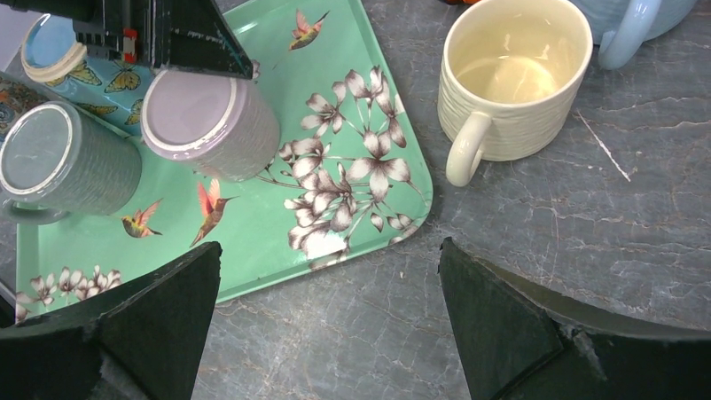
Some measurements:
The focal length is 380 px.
left or right from the fingertips to the tray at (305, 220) = left
fingertip plane to the cream mug at (519, 43) = 202 millimetres
the butterfly mug at (101, 84) horizontal offset from tool tip = left by 214 millimetres
forward gripper travel left to the tray = 130 millimetres
